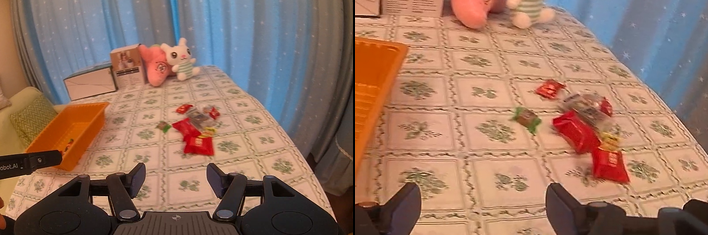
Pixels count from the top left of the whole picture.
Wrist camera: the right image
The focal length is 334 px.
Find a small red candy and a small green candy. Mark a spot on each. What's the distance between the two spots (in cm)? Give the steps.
Small red candy: pixel (549, 89), depth ≈ 53.2 cm
Small green candy: pixel (526, 119), depth ≈ 45.6 cm
Gap across the image ≈ 6.7 cm
Depth gap = 53.2 − 45.6 = 7.6 cm
Straight-line distance = √(gap across the image² + depth gap²) = √(6.7² + 7.6²) = 10.1 cm
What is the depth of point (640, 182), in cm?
40.8
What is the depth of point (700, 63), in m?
1.077
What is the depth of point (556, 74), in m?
0.591
